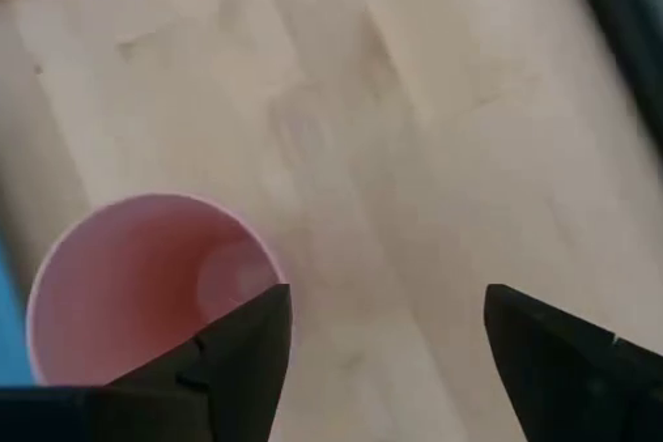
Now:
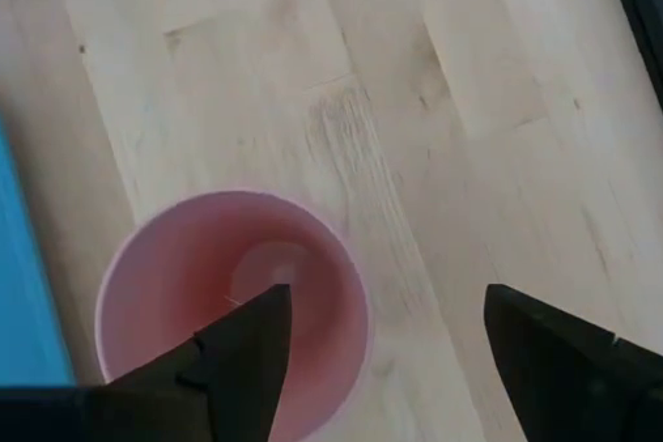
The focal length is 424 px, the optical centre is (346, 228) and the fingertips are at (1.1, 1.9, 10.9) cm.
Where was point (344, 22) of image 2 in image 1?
[291, 22]
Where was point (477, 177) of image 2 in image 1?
[436, 166]
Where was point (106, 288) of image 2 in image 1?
[37, 291]
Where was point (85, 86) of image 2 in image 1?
[44, 105]
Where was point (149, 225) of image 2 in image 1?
[79, 229]
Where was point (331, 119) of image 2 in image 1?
[284, 120]
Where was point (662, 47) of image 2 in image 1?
[621, 25]
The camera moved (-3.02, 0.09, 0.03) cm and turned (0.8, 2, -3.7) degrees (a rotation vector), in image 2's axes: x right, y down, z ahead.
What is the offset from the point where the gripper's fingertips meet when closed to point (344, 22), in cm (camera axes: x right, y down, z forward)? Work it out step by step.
Same point in image 1: (291, 22)
Lens distortion: small
Corrected for the turn = (291, 22) rotated by (-0.8, -2, 3.7) degrees = (290, 25)
Parallax in x = 290 - 344 = -54 px
Pixels from centre = 290 - 346 = -56 px
Depth = (focal length * move right - pixels from centre * move ahead) / parallax = (424 * (-3.02) - (-56) * 0.03) / (-54) = (-1280.48 - (-1.68)) / (-54) = -1278.8 / (-54) = 23.7 cm
Right of the camera = (x - centre x) * depth / focal length = (344 - 346) * 23.7 / 424 = -0.1 cm
Down from the camera = (y - centre y) * depth / focal length = (22 - 228) * 23.7 / 424 = -11.5 cm
Offset = (right, down, depth) - fingertips = (-0.1, -11.5, 23.7) - (1.1, 1.9, 10.9) = (-1.2, -13.4, 12.8) cm
Would the fingertips close on that exact spot? no
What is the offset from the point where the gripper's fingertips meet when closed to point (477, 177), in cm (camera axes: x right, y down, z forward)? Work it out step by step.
Same point in image 1: (436, 166)
Lens distortion: small
Corrected for the turn = (436, 166) rotated by (-0.8, -2, 3.7) degrees = (424, 178)
Parallax in x = 424 - 477 = -53 px
Pixels from centre = 424 - 346 = 78 px
Depth = (focal length * move right - pixels from centre * move ahead) / parallax = (424 * (-3.02) - 78 * 0.03) / (-53) = (-1280.48 - 2.34) / (-53) = -1282.82 / (-53) = 24.2 cm
Right of the camera = (x - centre x) * depth / focal length = (477 - 346) * 24.2 / 424 = 7.5 cm
Down from the camera = (y - centre y) * depth / focal length = (177 - 228) * 24.2 / 424 = -2.9 cm
Offset = (right, down, depth) - fingertips = (7.5, -2.9, 24.2) - (1.1, 1.9, 10.9) = (6.4, -4.8, 13.3) cm
Would the fingertips close on that exact spot? no
